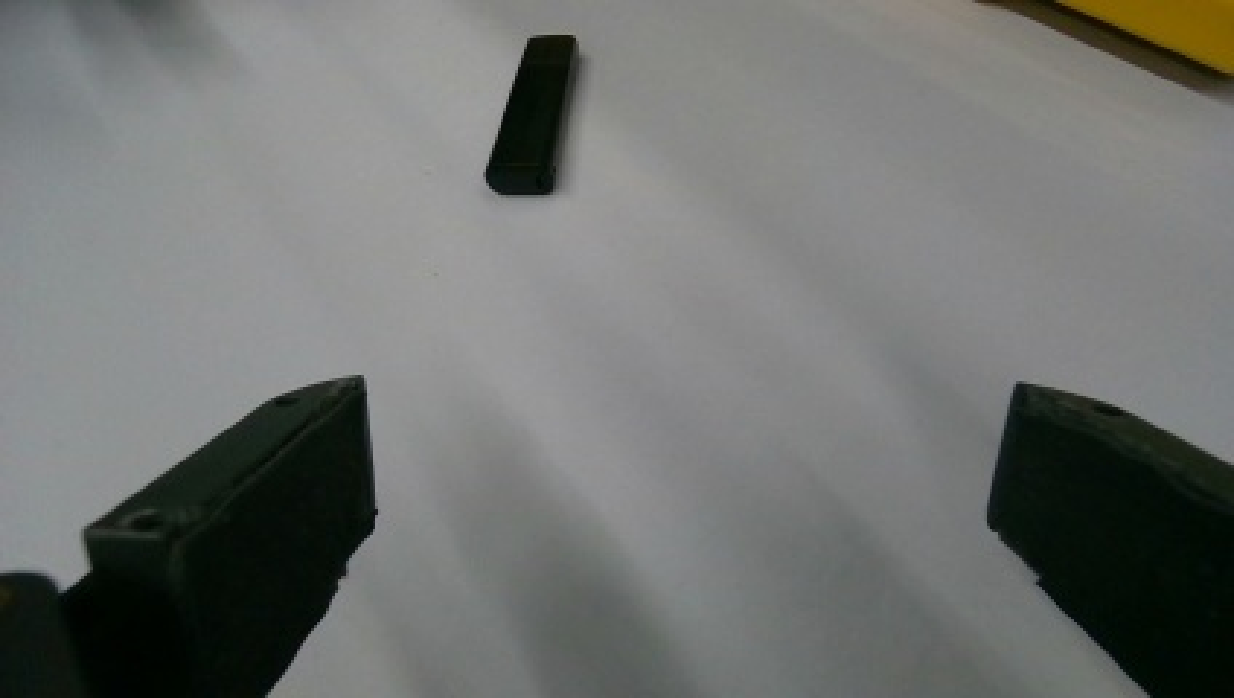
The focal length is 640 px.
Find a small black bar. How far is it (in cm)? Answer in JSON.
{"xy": [519, 173], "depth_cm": 16.6}
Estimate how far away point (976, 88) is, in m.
0.178
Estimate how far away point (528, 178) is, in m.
0.166
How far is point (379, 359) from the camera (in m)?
0.151
